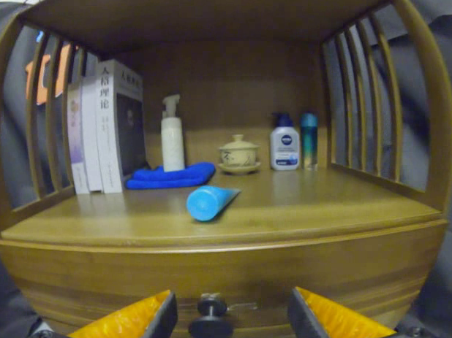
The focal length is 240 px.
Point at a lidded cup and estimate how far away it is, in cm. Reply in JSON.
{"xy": [238, 153], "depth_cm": 42.4}
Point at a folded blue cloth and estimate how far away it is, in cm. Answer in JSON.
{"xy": [171, 177], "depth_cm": 36.8}
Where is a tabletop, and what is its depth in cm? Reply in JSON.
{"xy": [314, 209], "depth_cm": 23.2}
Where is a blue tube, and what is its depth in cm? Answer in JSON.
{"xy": [208, 202], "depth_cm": 20.6}
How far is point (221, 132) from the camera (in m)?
0.482
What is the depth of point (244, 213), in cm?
23.3
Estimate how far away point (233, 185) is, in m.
0.369
